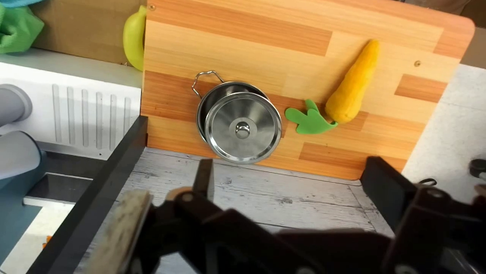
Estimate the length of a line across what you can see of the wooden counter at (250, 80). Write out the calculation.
Real size ~ 39.1 cm
Endpoints: (143, 73), (441, 95)
Apparent size = sqrt((441 - 143)**2 + (95 - 73)**2) = 299 px
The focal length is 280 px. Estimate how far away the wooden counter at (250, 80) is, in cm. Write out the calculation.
Depth = focal length * real size / apparent size = 280 * 39.1 / 299 = 36.6 cm
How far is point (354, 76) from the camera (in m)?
0.33
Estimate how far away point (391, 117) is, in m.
0.38
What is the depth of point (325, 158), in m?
0.41
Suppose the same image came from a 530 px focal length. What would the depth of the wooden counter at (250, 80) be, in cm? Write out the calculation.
Depth = focal length * real size / apparent size = 530 * 39.1 / 299 = 69.3 cm
